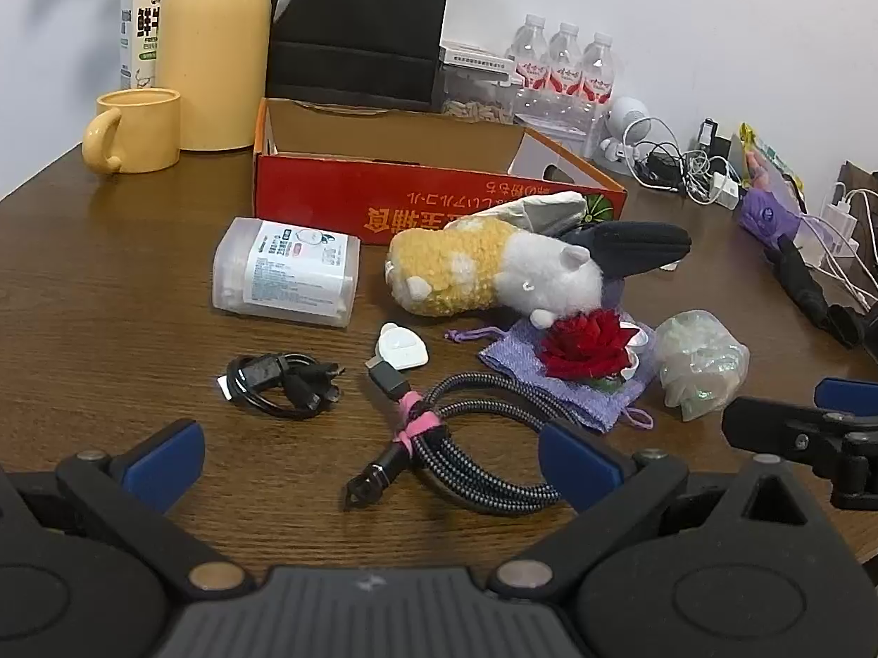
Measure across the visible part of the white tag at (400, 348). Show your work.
Physical size ≈ 3.1 cm
Edge pixels: (377, 339), (429, 359)
Size in the image = √((429 - 377)² + (359 - 339)²) = 56 px
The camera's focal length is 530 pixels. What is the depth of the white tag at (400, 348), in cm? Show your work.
Depth = focal length · physical size / size in the image = 530 · 3.1 / 56 = 29.3 cm
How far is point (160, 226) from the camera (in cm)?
40.7
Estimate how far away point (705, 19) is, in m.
0.725
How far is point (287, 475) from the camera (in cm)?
21.7
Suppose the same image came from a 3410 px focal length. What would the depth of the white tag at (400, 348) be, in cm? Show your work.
Depth = focal length · physical size / size in the image = 3410 · 3.1 / 56 = 188.8 cm
